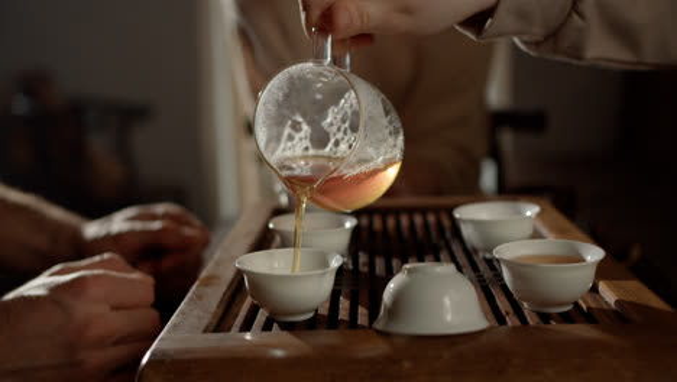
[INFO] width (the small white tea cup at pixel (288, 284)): 2.1 in
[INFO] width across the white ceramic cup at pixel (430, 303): 2.2 in
